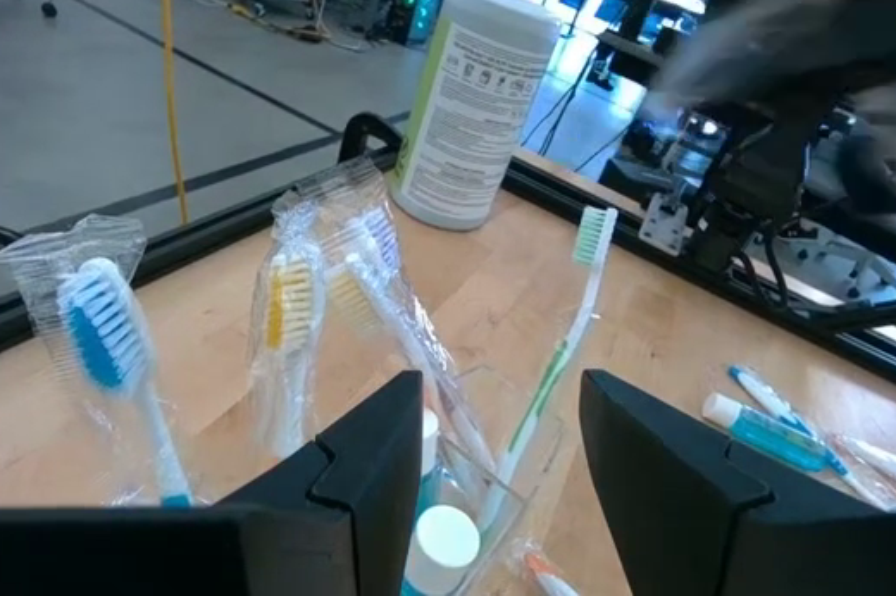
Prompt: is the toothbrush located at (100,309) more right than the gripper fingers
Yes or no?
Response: No.

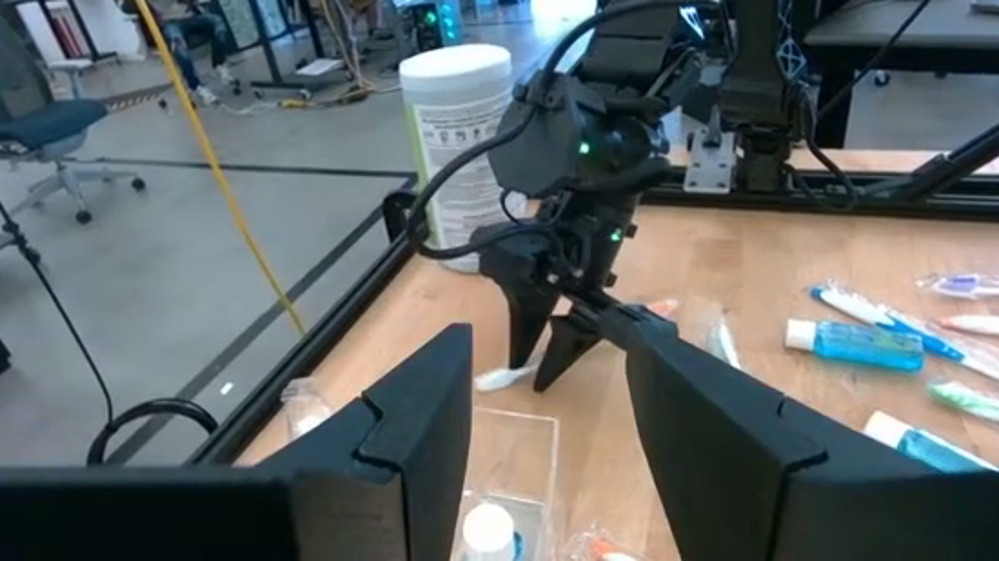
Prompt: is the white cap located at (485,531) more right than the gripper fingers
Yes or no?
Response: No.

